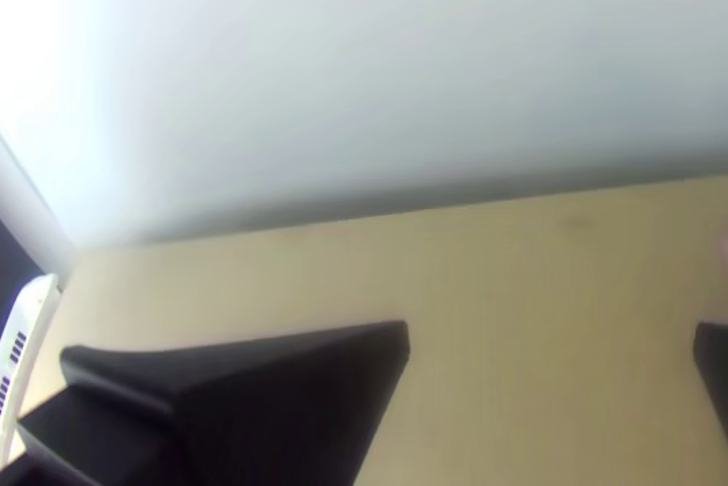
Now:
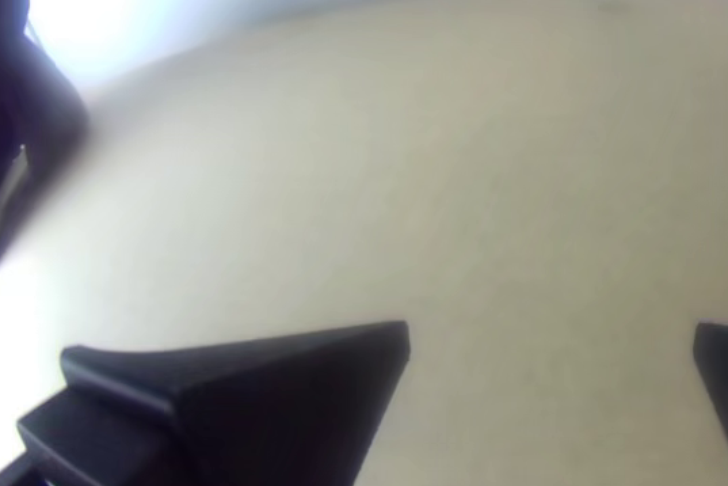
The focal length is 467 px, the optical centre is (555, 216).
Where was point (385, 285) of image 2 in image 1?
out of view
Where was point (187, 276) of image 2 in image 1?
out of view
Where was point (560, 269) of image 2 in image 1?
out of view
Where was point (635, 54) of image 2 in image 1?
[603, 292]
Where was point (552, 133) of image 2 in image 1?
[536, 397]
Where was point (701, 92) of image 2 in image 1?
[663, 334]
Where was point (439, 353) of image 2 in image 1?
out of view
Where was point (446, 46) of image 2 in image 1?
[433, 287]
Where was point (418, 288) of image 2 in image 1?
out of view
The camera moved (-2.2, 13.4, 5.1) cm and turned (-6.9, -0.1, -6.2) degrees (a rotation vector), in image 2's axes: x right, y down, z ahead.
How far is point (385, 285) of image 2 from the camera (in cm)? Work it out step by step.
Match in image 1: out of view, so can't triangulate
Depth by eye ≈ 21.5 cm
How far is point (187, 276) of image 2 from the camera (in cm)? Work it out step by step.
Match in image 1: out of view, so can't triangulate
Depth by eye ≈ 22.4 cm
